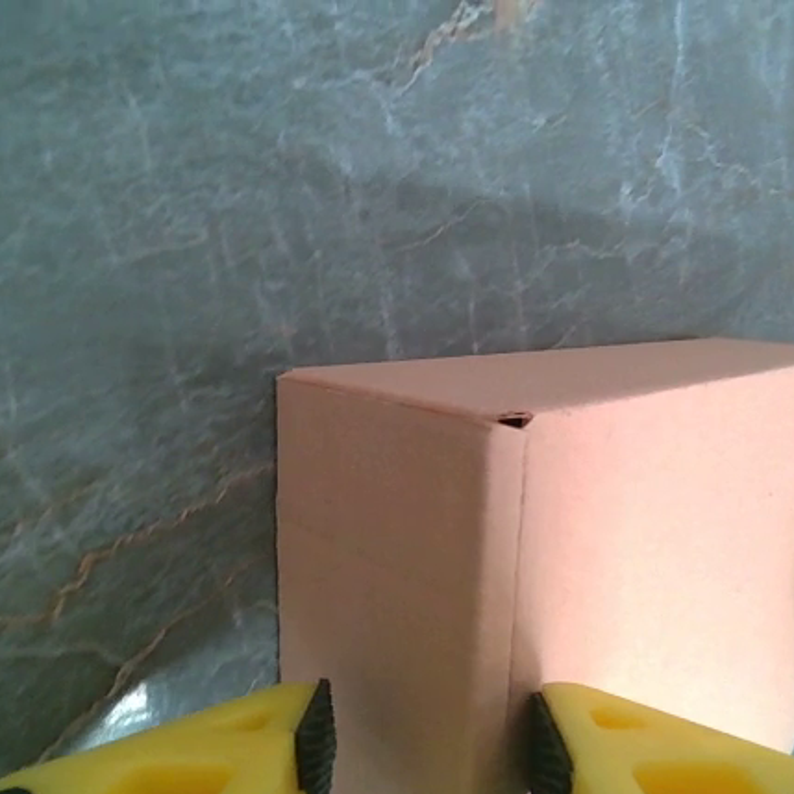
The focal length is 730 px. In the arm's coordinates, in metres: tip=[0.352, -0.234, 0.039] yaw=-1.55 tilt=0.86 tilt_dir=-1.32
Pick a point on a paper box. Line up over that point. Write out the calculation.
Paper box: pixel (667, 519)
Going straight down, the gripper lands at: (425, 715)
Error right in the image: about 0.040 m
Error up in the image: about 0.018 m
Image right, in the arm's axes = (cos(yaw), sin(yaw)) = (cos(-1.55), sin(-1.55)) = (0.021, -1.000)
Image up, in the arm's axes = (-sin(yaw), cos(yaw)) = (1.000, 0.021)
Move = error right * image right + error up * image up = 0.040 * (0.021, -1.000) + 0.018 * (1.000, 0.021) = (0.019, -0.040) m
New position = tip + move = (0.352, -0.234) + (0.019, -0.040) = (0.371, -0.274) m
Distance to move = sqrt(0.019^2 + (-0.040)^2) = 0.044 m
Lined up to begin with (within 0.02 m)? 0.044 >= 0.02, so no
